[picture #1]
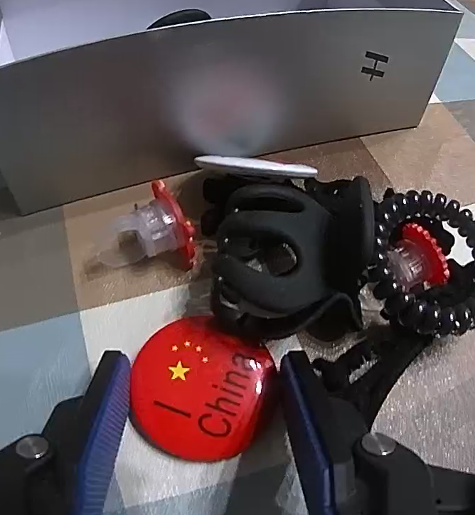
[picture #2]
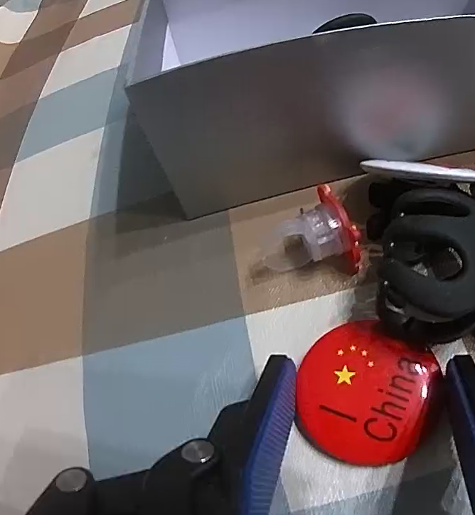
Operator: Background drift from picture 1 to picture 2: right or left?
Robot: right
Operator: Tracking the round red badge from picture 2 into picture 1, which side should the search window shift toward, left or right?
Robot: left
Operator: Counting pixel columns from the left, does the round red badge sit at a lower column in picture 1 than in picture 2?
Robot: yes
